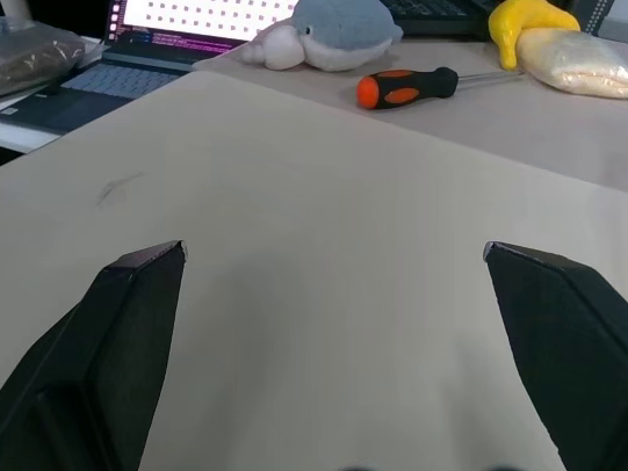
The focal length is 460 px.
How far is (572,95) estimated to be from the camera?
40.0 centimetres

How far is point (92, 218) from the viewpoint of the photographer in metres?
0.215

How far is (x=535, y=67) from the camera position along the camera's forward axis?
1.404 feet

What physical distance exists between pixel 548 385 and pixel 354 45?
353 millimetres

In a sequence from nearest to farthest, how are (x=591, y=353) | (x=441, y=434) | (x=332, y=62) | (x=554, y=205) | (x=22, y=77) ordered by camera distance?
(x=591, y=353) → (x=441, y=434) → (x=554, y=205) → (x=332, y=62) → (x=22, y=77)

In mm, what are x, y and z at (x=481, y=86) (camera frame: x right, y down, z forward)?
(144, -129, 398)

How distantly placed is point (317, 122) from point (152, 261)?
25.7 centimetres

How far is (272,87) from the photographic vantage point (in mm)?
366

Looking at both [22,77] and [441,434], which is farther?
[22,77]

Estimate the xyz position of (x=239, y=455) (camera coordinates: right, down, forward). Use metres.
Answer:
(-0.020, 0.058, 0.120)

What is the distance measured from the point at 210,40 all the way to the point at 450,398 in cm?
68.4

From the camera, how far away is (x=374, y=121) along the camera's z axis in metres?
0.332

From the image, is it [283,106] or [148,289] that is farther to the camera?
[283,106]

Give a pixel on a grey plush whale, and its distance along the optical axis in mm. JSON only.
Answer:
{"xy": [334, 28], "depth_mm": 392}

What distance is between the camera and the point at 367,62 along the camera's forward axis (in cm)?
39.0

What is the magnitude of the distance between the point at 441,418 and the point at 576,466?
0.218 ft

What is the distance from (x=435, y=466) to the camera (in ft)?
0.417

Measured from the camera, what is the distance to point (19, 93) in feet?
1.953
